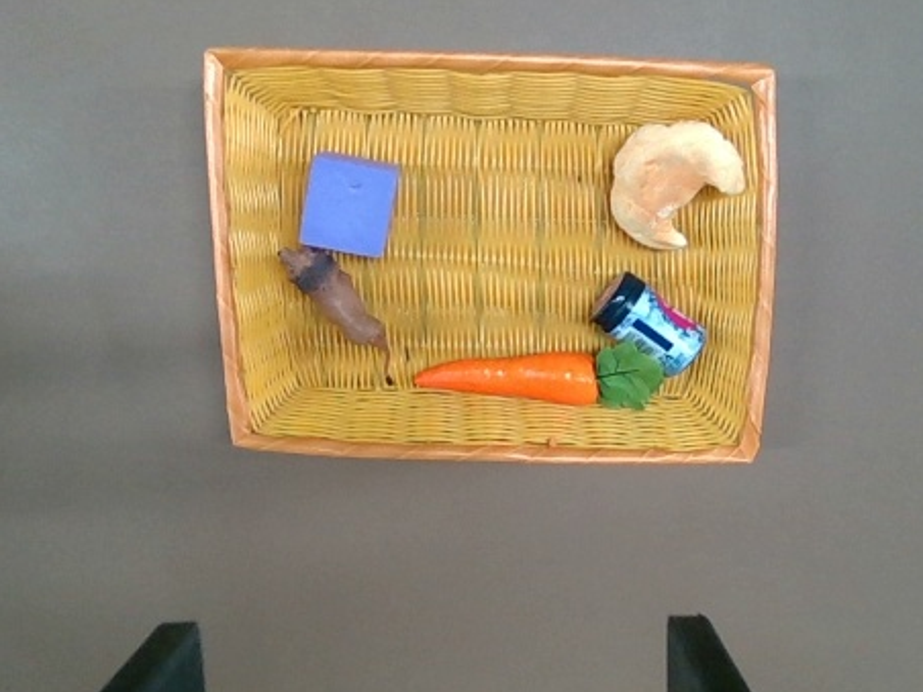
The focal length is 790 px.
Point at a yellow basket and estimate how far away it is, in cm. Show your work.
Position in the image: (507, 245)
Endpoints: (214, 250), (772, 264)
Size in pixels = √((772 - 214)² + (264 - 250)²) = 558 px
True size ≈ 37.3 cm
Distance from the camera = focal length × true size / size in pixels = 790 × 37.3 / 558 = 52.8 cm
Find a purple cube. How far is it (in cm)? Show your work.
Position in the image: (352, 190)
Endpoints: (340, 249), (357, 157)
Size in pixels = √((357 - 340)² + (249 - 157)²) = 94 px
True size ≈ 6.4 cm
Distance from the camera = focal length × true size / size in pixels = 790 × 6.4 / 94 = 53.8 cm
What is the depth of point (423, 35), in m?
0.557
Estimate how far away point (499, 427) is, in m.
0.569
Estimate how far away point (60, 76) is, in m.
0.565
